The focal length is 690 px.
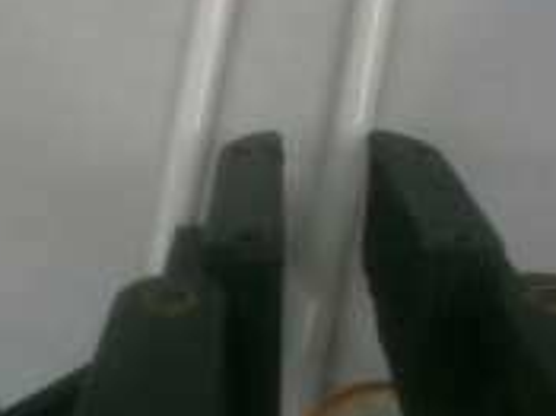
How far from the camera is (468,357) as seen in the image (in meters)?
0.07

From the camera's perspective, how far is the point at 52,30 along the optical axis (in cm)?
11.5

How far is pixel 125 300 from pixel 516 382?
0.121 ft

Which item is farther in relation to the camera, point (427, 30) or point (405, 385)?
point (427, 30)

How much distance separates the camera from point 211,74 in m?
0.12

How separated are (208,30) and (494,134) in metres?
0.05

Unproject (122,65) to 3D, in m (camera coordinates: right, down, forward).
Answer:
(-0.026, -0.024, 0.116)

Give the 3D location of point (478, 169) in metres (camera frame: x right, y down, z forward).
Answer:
(0.033, -0.007, 0.116)

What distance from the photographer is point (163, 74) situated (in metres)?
0.12

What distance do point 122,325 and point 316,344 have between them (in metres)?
0.06

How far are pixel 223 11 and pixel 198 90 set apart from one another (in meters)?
0.01

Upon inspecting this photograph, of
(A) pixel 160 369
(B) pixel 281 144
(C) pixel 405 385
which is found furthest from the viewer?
(B) pixel 281 144

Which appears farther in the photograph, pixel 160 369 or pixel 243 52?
pixel 243 52

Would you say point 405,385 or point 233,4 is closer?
point 405,385

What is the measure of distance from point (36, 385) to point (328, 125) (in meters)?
0.07

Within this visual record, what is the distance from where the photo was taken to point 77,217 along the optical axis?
4.64 inches

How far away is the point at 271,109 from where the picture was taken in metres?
0.12

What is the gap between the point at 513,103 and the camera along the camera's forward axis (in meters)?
0.12

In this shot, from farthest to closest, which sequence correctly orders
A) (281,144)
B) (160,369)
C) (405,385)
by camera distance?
(281,144) > (405,385) > (160,369)

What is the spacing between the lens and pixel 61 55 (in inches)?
4.55

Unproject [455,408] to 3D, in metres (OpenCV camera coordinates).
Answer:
(0.019, 0.021, 0.076)

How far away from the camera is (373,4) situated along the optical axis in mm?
114
